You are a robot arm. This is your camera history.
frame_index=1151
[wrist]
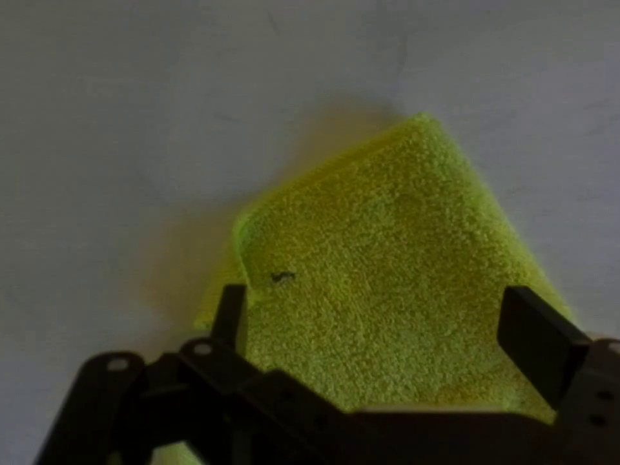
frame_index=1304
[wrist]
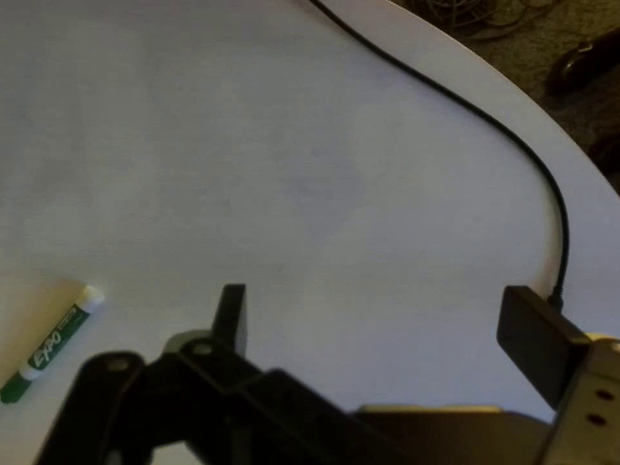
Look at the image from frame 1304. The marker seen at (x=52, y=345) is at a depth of 0.393 m.
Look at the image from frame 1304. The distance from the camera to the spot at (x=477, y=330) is 0.481 m.
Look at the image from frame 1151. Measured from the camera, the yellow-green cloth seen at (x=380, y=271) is 0.207 m away.
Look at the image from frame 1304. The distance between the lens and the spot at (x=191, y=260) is 0.428 m.
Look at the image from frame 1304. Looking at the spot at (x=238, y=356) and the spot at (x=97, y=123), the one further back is the spot at (x=97, y=123).
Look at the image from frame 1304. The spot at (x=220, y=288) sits 0.434 m from the camera.
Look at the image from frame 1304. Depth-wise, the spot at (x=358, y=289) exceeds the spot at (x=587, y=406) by 0.367 m.
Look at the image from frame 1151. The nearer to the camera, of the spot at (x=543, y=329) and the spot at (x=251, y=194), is the spot at (x=543, y=329).
